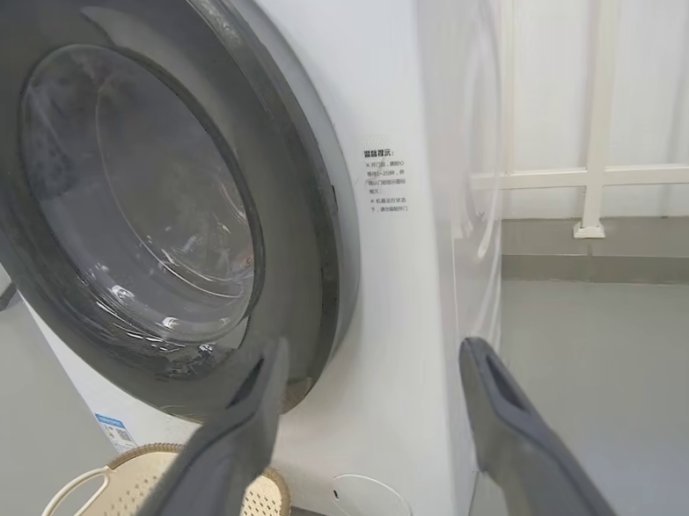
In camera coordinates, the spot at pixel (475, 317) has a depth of 0.450m.
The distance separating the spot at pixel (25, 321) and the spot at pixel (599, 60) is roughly 1.666m.
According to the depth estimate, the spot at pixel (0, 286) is 1.394m from the camera.
